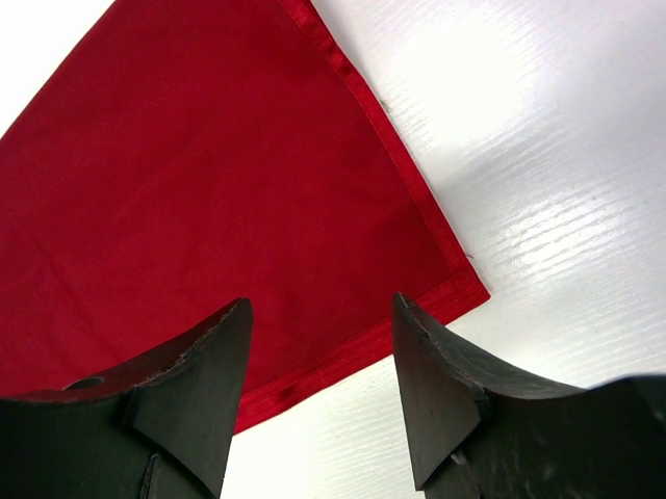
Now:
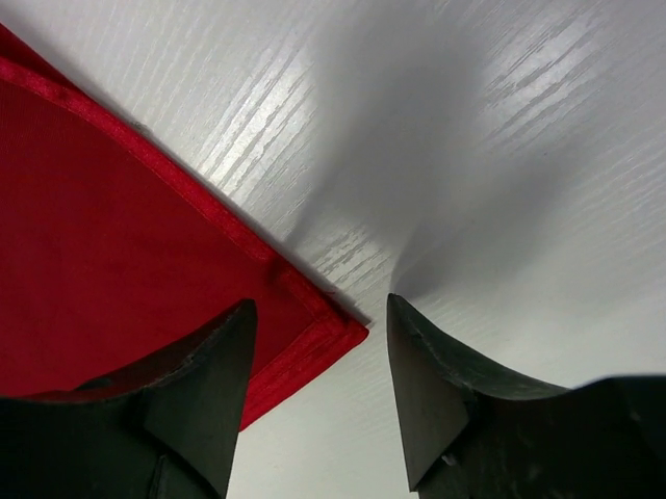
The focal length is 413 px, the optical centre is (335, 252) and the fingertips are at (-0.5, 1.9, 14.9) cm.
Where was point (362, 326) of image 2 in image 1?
[486, 291]
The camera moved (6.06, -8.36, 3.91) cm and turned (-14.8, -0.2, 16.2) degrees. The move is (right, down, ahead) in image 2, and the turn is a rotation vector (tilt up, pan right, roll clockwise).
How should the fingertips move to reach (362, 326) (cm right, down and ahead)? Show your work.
In image 1: (486, 291)
Lens distortion: small
Corrected for the turn = (486, 291) rotated by (14.8, 0.2, -16.2) degrees = (481, 140)
Disparity in y = 140 − 326 = -186 px
Pixels from centre = 140 − 252 = -112 px
Depth = (focal length × move down − pixels from centre × move ahead) ÷ disparity = (413 × (-8.36) − (-112) × 3.91) ÷ (-186) = (-3452.68 − (-437.92)) ÷ (-186) = -3014.76 ÷ (-186) = 16.2 cm
Right of the camera = (x − centre x) × depth ÷ focal length = (362 − 335) × 16.2 ÷ 413 = 1.1 cm
Down from the camera = (y − centre y) × depth ÷ focal length = (326 − 252) × 16.2 ÷ 413 = 2.9 cm
Offset = (right, down, depth) − fingertips = (1.1, 2.9, 16.2) − (-0.5, 1.9, 14.9) = (1.6, 1.0, 1.3) cm
Is that point where the fingertips would close? maybe
